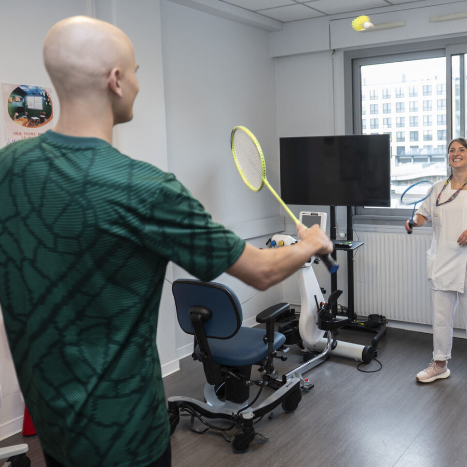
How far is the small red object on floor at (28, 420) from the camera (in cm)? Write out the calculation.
Edge pixels: (24, 405), (35, 434)
Real size ~ 16.9 cm
Size in the image = sqrt((35 - 24)**2 + (434 - 405)**2) = 31 px
Focal length ~ 550 px
Depth = focal length * real size / size in the image = 550 * 16.9 / 31 = 299.8 cm
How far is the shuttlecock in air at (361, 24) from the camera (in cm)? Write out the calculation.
Edge pixels: (351, 26), (370, 20)
Real size ~ 14.7 cm
Size in the image = sqrt((370 - 351)**2 + (26 - 20)**2) = 20 px
Depth = focal length * real size / size in the image = 550 * 14.7 / 20 = 404.2 cm
